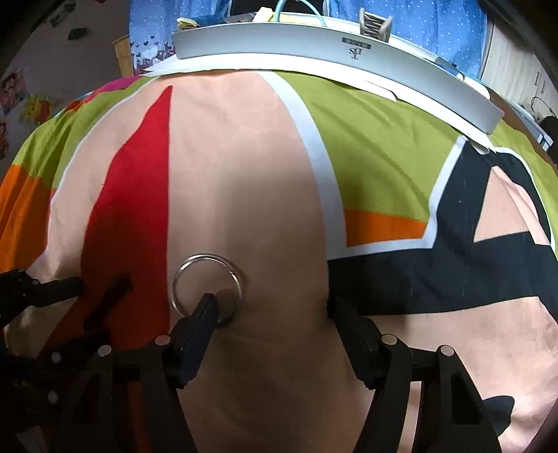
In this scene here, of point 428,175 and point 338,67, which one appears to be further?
point 338,67

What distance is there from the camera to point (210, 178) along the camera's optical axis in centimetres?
13.2

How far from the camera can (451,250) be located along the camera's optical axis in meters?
0.098

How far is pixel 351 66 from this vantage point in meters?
0.127

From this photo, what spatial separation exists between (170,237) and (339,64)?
19.2 cm

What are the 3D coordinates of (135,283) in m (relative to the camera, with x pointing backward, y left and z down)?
(-0.123, 0.096, 0.028)

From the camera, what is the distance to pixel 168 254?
0.130 meters

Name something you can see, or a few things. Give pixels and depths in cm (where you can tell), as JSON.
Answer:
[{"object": "colourful cloth", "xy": [244, 174], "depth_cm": 12.9}, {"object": "clip", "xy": [375, 26]}, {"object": "thin silver ring", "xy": [208, 257]}, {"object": "tray", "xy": [331, 52]}]

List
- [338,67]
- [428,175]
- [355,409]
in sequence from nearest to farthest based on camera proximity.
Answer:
[355,409] → [428,175] → [338,67]

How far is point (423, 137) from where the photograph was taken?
10.6cm

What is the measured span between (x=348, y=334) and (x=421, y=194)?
9.2cm

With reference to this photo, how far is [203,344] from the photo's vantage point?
0.086 meters

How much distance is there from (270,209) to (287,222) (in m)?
0.013

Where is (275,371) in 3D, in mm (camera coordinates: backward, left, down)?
(-93, 0, 64)

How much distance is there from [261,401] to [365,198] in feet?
0.403

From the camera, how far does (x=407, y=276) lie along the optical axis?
4.10 inches

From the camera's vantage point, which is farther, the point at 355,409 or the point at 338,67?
the point at 338,67

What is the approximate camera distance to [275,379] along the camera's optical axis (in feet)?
0.297
